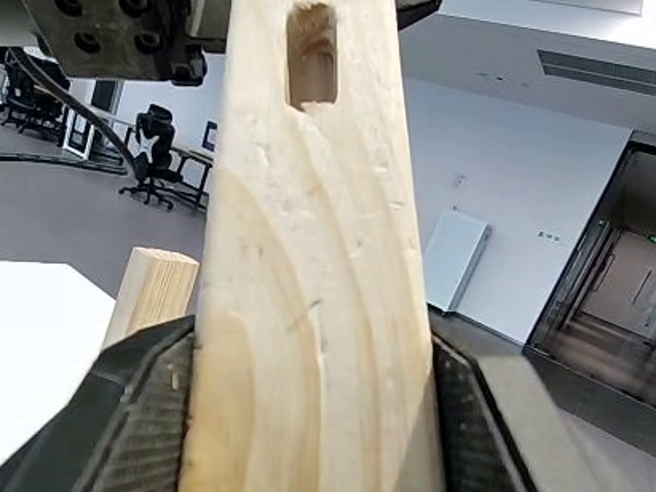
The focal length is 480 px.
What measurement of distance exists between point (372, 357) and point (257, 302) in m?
0.02

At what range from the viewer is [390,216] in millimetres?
92

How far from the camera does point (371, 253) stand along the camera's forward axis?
0.09 metres

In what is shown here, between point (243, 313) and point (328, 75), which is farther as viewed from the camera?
point (328, 75)

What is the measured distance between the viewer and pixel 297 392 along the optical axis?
0.08 metres

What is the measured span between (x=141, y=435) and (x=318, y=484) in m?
0.03

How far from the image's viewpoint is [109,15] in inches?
4.89

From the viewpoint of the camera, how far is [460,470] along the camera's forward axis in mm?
71

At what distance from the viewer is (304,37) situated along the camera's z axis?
108mm

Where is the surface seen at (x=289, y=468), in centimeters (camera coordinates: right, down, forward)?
(-0.6, 3.5, 7.4)

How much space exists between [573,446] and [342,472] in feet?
0.11

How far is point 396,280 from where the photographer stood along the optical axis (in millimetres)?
88

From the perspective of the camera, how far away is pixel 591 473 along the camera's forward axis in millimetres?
56

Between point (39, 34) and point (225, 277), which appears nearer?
point (225, 277)

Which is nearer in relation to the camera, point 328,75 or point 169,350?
point 169,350

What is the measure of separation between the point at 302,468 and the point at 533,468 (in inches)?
1.38

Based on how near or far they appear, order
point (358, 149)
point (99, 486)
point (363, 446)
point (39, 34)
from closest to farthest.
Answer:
point (99, 486) < point (363, 446) < point (358, 149) < point (39, 34)

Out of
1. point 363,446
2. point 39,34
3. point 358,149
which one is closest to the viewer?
point 363,446

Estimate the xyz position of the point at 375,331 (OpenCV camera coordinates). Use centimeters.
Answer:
(0.8, 1.5, 8.4)

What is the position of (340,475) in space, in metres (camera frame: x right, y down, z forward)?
(0.002, 0.036, 0.073)

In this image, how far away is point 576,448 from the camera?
0.06 meters

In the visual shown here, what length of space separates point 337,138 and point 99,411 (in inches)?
2.50

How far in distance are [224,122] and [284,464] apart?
0.209 ft
